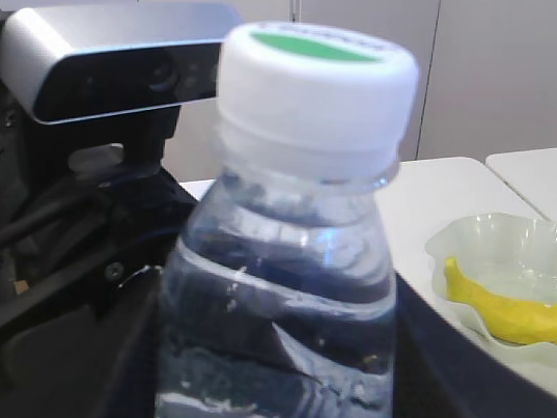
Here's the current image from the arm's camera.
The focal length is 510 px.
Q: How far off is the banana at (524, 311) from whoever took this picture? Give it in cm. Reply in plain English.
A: It's roughly 53.7 cm from the lens.
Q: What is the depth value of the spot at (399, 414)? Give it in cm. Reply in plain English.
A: Its depth is about 9.5 cm.
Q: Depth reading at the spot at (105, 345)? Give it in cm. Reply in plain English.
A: The spot at (105, 345) sits about 8.4 cm away.
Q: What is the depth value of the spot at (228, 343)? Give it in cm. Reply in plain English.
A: It's about 9.2 cm away.
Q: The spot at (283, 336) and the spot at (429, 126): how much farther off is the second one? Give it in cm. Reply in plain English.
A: About 149.2 cm further away.
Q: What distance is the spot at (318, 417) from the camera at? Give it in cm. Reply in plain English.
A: I'd say 9.5 cm.
